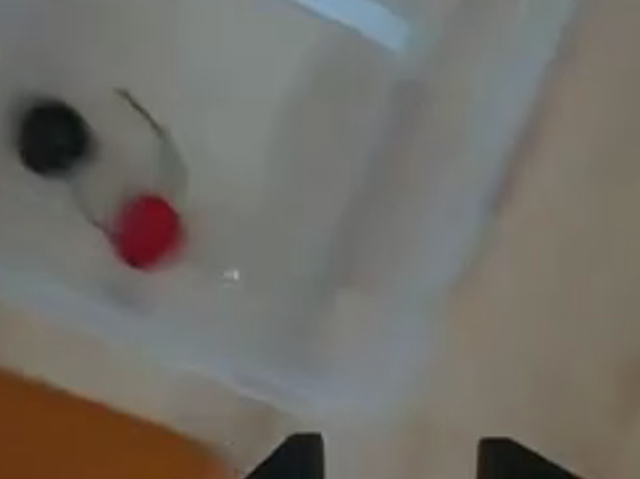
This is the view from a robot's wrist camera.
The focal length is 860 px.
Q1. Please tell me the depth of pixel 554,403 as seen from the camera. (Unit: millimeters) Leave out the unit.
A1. 340

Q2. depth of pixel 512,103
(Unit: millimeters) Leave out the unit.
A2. 331

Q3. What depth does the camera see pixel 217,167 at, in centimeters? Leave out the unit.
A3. 30.5

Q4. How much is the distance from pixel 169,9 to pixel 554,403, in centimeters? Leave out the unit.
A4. 20.9

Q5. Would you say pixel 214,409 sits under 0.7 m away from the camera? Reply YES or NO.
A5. YES.

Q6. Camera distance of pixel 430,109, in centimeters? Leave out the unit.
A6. 32.3

